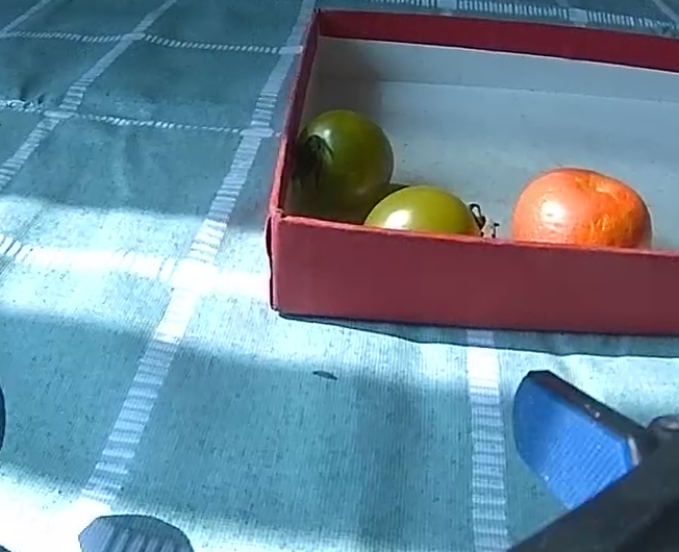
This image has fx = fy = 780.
Are the camera and the counter at (72, 173) separated by more than 0.6 m? Yes or no?
=> No.
Range to the surface at (627, 262)?
=> 0.206 m.
How far is the surface at (438, 477) from where the picture was taken?
=> 0.180 m.
